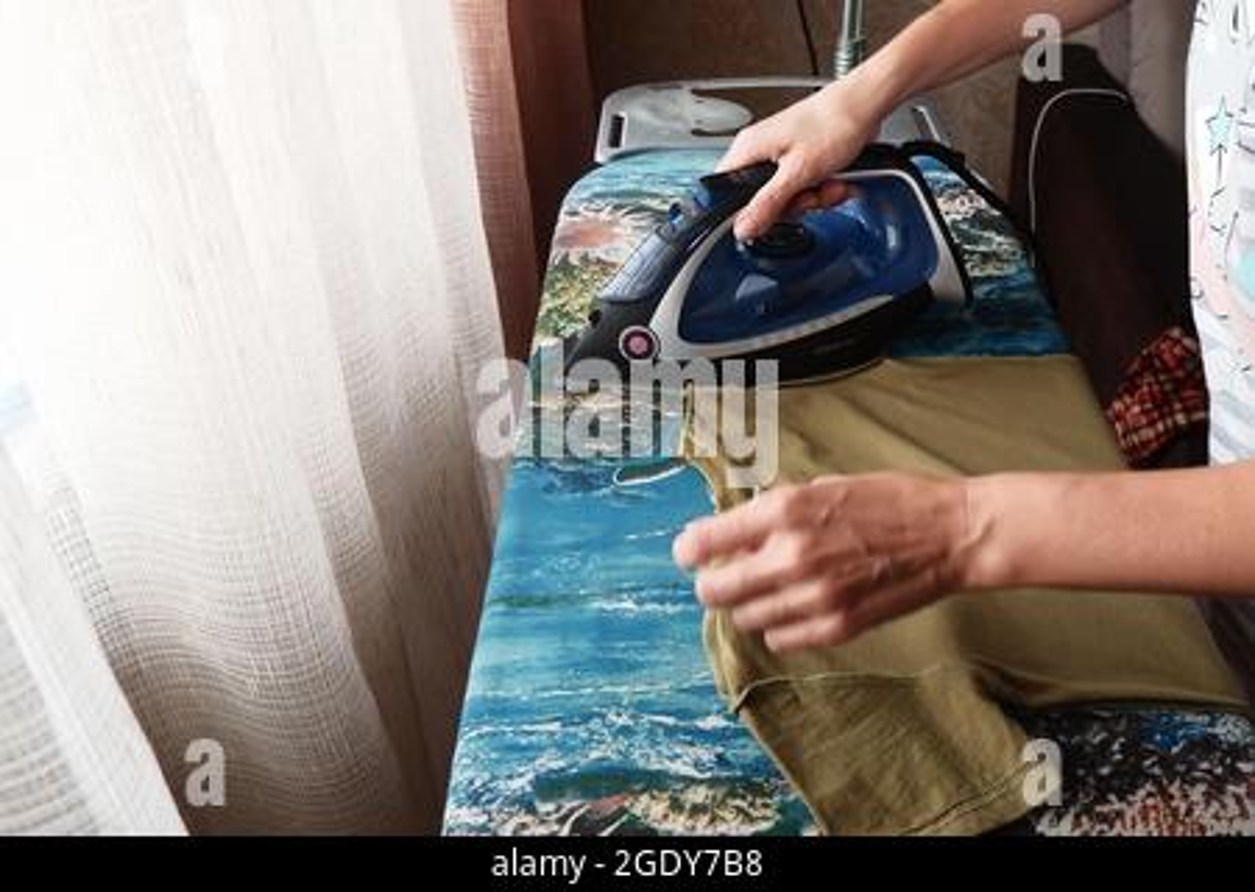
The direct distance between the folded fabric @ (952, 653) and the steam iron @ (782, 277) works out to 0.353 metres.
The true length of the steam iron @ (782, 277), not its pixel size, is 0.274 metres.
Looking at the folded fabric @ (952, 653) and the steam iron @ (782, 277), what sits nearer the lens is the folded fabric.
